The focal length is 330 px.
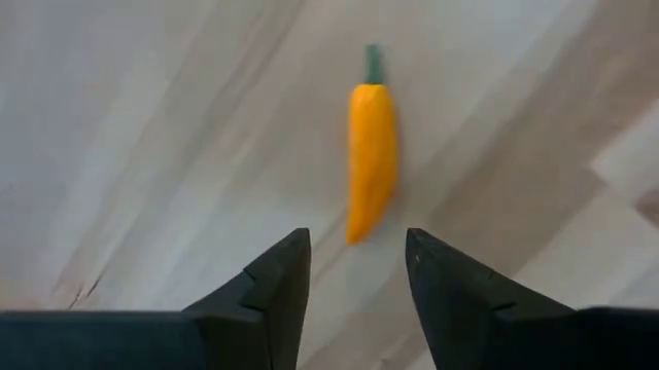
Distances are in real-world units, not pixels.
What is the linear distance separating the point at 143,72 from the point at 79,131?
0.035 meters

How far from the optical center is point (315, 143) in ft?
0.390

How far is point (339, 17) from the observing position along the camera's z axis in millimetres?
107

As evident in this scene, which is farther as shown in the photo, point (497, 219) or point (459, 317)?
point (497, 219)

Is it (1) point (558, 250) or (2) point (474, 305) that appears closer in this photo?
(2) point (474, 305)

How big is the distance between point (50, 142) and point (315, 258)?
10.9 centimetres

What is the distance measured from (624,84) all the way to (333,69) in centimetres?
9.6

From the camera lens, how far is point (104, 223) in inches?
5.21

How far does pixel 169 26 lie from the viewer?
0.362 ft

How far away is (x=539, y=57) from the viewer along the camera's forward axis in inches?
4.22

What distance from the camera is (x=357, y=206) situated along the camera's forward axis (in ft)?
0.371

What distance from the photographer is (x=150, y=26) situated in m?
0.111

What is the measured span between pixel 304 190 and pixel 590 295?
0.393 ft

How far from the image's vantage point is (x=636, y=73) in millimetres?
107

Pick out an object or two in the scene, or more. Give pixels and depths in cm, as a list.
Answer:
- orange carrot (372,154): 10.8 cm

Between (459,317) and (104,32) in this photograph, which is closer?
(459,317)

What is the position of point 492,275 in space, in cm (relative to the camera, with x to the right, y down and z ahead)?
(3.5, 1.9, 7.2)

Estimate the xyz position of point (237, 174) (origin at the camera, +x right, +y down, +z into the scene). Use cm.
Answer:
(-3.5, -0.5, 12.4)
